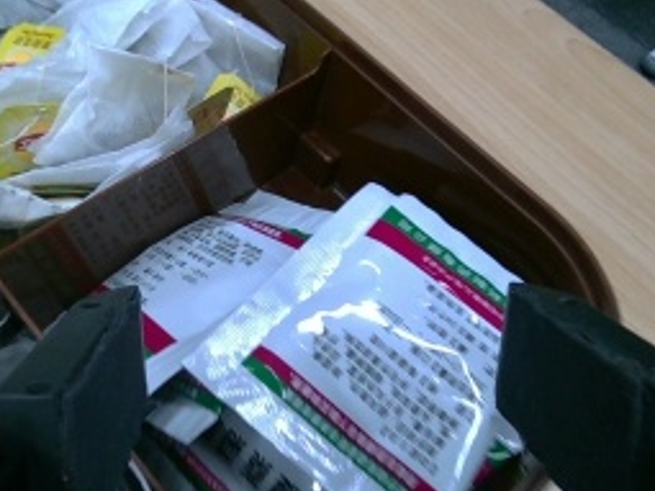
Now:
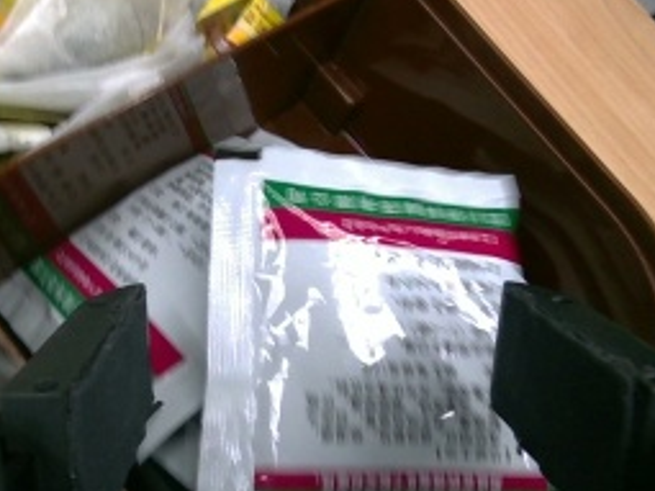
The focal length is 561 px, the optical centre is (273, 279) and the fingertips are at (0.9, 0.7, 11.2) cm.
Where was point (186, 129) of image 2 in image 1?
[193, 197]
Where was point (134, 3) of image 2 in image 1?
[146, 103]
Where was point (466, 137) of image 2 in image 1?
[432, 180]
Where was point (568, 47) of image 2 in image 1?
[540, 96]
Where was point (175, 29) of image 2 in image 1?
[171, 116]
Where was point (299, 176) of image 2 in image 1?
[286, 222]
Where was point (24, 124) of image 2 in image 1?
[65, 198]
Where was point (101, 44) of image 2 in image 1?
[121, 135]
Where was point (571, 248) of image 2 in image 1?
[527, 262]
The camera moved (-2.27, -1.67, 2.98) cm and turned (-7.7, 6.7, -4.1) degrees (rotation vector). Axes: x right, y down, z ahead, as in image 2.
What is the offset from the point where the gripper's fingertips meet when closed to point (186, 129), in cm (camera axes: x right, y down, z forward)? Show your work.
In image 1: (193, 197)
Lens distortion: small
Corrected for the turn = (193, 197) rotated by (7.7, -6.7, 4.1) degrees = (130, 107)
Disparity in x = 130 − 186 = -56 px
Pixels from centre = 130 − 273 = -143 px
Depth = (focal length × move right − pixels from centre × move ahead) ÷ disparity = (561 × (-2.27) − (-143) × 2.98) ÷ (-56) = (-1273.47 − (-426.14)) ÷ (-56) = -847.33 ÷ (-56) = 15.1 cm
Right of the camera = (x − centre x) × depth ÷ focal length = (186 − 273) × 15.1 ÷ 561 = -2.3 cm
Down from the camera = (y − centre y) × depth ÷ focal length = (129 − 279) × 15.1 ÷ 561 = -4.0 cm
Offset = (right, down, depth) − fingertips = (-2.3, -4.0, 15.1) − (0.9, 0.7, 11.2) = (-3.2, -4.7, 3.9) cm
If I closed now, would that point be between the fingertips? no
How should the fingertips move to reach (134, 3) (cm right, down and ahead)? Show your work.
In image 1: (146, 103)
Lens distortion: small
Corrected for the turn = (146, 103) rotated by (7.7, -6.7, 4.1) degrees = (83, -4)
Disparity in x = 83 − 134 = -51 px
Pixels from centre = 83 − 273 = -190 px
Depth = (focal length × move right − pixels from centre × move ahead) ÷ disparity = (561 × (-2.27) − (-190) × 2.98) ÷ (-51) = (-1273.47 − (-566.2)) ÷ (-51) = -707.27 ÷ (-51) = 13.9 cm
Right of the camera = (x − centre x) × depth ÷ focal length = (134 − 273) × 13.9 ÷ 561 = -3.4 cm
Down from the camera = (y − centre y) × depth ÷ focal length = (3 − 279) × 13.9 ÷ 561 = -6.8 cm
Offset = (right, down, depth) − fingertips = (-3.4, -6.8, 13.9) − (0.9, 0.7, 11.2) = (-4.3, -7.5, 2.7) cm
If I closed now, would that point be between the fingertips? no
